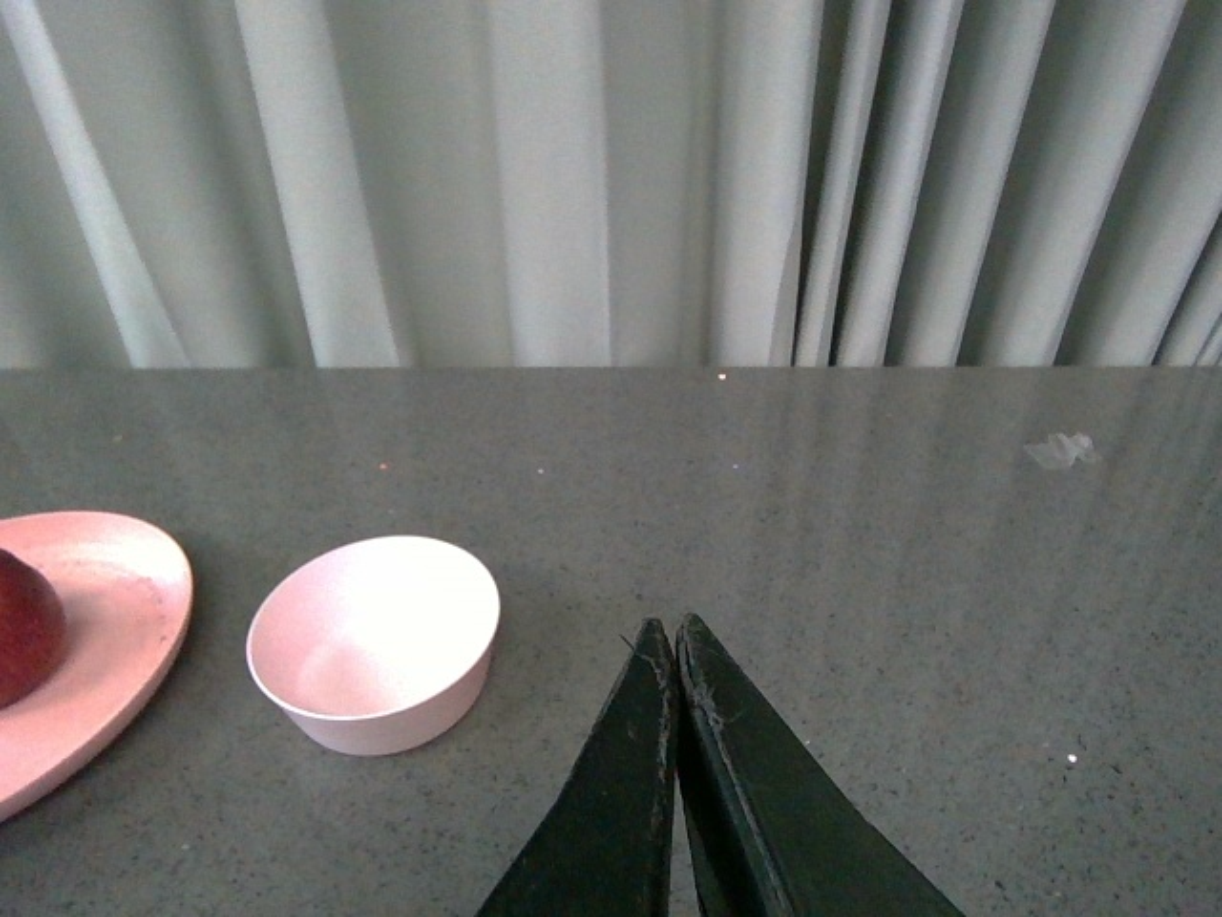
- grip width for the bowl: 4.6 in
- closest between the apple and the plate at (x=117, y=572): the apple
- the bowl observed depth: 15.9 in
